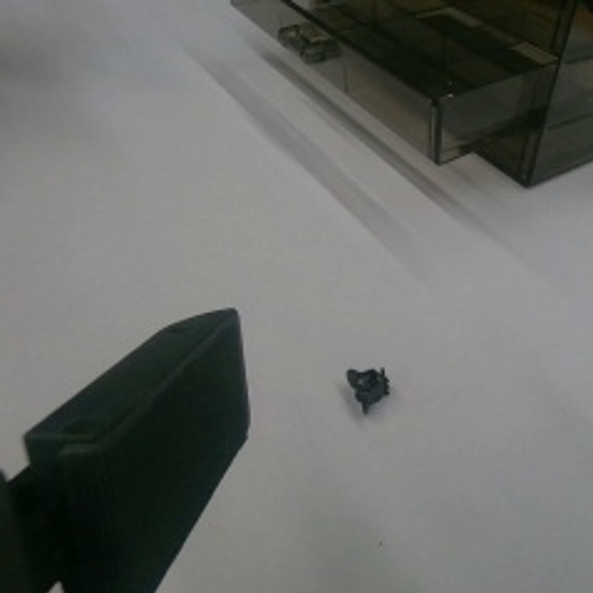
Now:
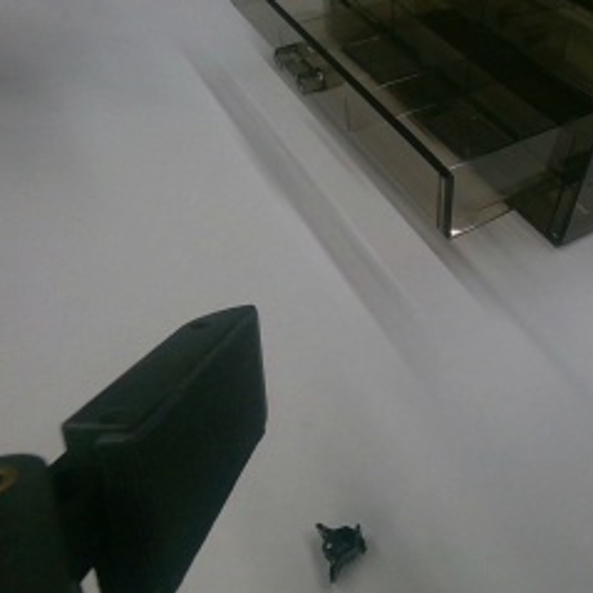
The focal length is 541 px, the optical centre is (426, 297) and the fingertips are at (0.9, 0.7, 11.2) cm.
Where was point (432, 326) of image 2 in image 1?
[427, 242]
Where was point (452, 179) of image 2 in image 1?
[441, 109]
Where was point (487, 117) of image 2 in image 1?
[461, 84]
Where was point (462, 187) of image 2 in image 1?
[448, 120]
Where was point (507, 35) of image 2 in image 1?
[473, 25]
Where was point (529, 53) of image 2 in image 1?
[493, 35]
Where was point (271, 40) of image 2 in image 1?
[270, 29]
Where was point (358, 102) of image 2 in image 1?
[357, 63]
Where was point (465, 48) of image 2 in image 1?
[438, 27]
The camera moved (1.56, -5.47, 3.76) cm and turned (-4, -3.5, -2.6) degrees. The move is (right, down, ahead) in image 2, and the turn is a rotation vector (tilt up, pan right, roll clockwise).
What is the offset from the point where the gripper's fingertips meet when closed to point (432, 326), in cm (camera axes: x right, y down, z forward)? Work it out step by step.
Same point in image 1: (427, 242)
Lens distortion: small
Corrected for the turn = (427, 242) rotated by (4, 3.5, 2.6) degrees = (464, 204)
Parallax in y = 204 - 326 = -122 px
Pixels from centre = 204 - 297 = -93 px
Depth = (focal length * move down - pixels from centre * move ahead) / parallax = (541 * (-5.47) - (-93) * 3.76) / (-122) = (-2959.27 - (-349.68)) / (-122) = -2609.59 / (-122) = 21.4 cm
Right of the camera = (x - centre x) * depth / focal length = (432 - 426) * 21.4 / 541 = 0.2 cm
Down from the camera = (y - centre y) * depth / focal length = (326 - 297) * 21.4 / 541 = 1.1 cm
Offset = (right, down, depth) - fingertips = (0.2, 1.1, 21.4) - (0.9, 0.7, 11.2) = (-0.7, 0.4, 10.2) cm
Is that point where the fingertips would close? no
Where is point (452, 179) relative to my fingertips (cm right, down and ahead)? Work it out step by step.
Same point in image 1: (441, 109)
Lens distortion: small
Corrected for the turn = (441, 109) rotated by (4, 3.5, 2.6) degrees = (485, 66)
Parallax in y = 66 - 179 = -113 px
Pixels from centre = 66 - 297 = -231 px
Depth = (focal length * move down - pixels from centre * move ahead) / parallax = (541 * (-5.47) - (-231) * 3.76) / (-113) = (-2959.27 - (-868.56)) / (-113) = -2090.71 / (-113) = 18.5 cm
Right of the camera = (x - centre x) * depth / focal length = (452 - 426) * 18.5 / 541 = 0.9 cm
Down from the camera = (y - centre y) * depth / focal length = (179 - 297) * 18.5 / 541 = -4.0 cm
Offset = (right, down, depth) - fingertips = (0.9, -4.0, 18.5) - (0.9, 0.7, 11.2) = (0.0, -4.7, 7.3) cm
Is that point where the fingertips would close? no
